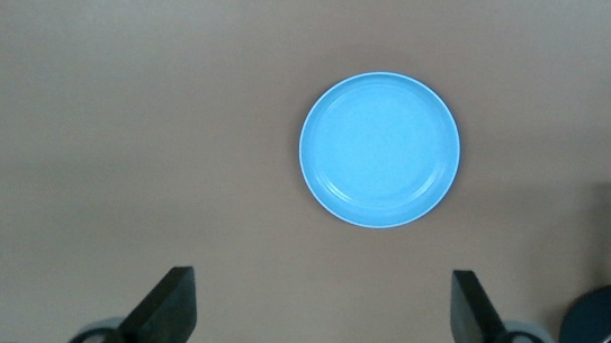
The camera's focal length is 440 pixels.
| the blue plate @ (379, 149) forward offset from fingertips along the gripper's pointing direction | 39.3 centimeters. |
| the blue plate left/right from fingers | 4.5 centimeters to the right. |
